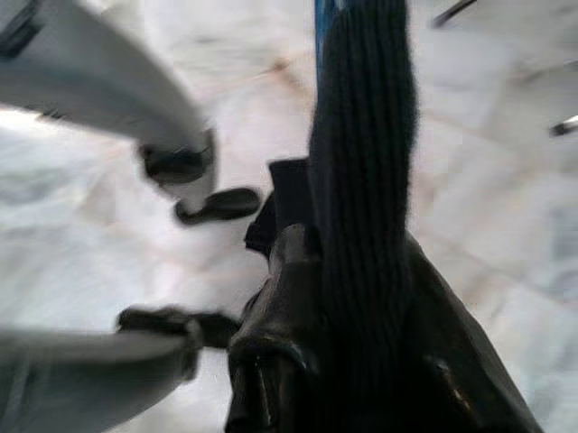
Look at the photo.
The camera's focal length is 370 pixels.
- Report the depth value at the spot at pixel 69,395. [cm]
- 23.8 centimeters, roughly.
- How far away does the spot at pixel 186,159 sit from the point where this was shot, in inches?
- Its depth is about 15.7 inches.
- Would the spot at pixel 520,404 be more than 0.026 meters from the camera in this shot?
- yes
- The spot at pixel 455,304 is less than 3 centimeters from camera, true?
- no
